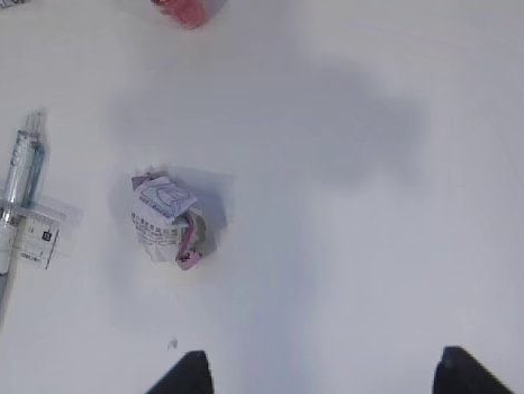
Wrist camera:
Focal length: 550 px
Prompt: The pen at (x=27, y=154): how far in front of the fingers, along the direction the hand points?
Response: 21.4 cm

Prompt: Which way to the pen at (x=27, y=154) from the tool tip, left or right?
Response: left

